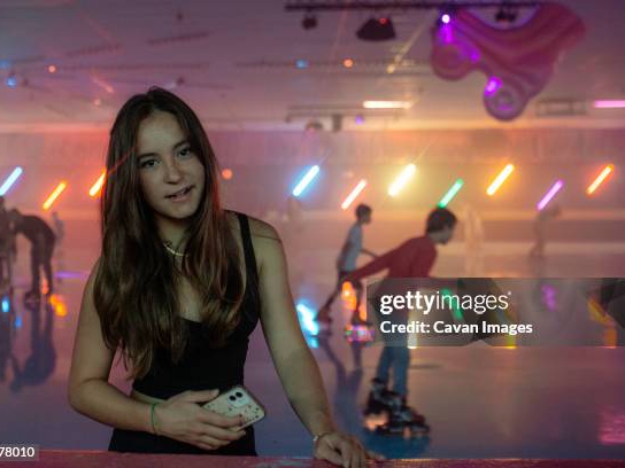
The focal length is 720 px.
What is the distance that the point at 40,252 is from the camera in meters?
8.80

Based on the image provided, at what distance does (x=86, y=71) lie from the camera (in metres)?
10.7

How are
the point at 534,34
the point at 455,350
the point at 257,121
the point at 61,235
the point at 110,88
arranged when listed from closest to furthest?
the point at 455,350, the point at 534,34, the point at 110,88, the point at 61,235, the point at 257,121

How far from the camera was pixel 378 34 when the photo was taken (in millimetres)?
6868

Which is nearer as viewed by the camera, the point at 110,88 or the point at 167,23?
the point at 167,23

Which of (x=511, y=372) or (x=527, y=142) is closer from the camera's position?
(x=511, y=372)

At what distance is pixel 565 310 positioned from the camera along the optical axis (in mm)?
8335

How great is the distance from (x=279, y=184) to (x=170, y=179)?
17912 mm

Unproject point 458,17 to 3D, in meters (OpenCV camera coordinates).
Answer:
(1.50, -2.22, 7.38)

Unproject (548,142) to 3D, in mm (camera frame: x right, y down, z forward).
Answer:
(6012, -2327, 18329)

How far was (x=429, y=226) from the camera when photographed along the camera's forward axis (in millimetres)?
4338

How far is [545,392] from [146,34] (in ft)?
20.6

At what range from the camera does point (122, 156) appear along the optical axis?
110 cm

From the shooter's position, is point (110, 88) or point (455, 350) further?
point (110, 88)

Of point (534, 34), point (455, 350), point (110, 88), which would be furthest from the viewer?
point (110, 88)

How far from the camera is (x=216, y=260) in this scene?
1119 millimetres

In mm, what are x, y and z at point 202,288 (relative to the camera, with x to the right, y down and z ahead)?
(-170, 85, 1111)

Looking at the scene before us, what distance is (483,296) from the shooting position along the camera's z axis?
5.38 meters

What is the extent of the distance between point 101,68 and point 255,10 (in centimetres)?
393

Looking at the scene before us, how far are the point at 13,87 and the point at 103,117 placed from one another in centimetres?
392

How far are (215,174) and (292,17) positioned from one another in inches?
271

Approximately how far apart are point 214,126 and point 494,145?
7.14 metres

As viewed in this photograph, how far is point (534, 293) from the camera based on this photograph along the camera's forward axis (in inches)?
387
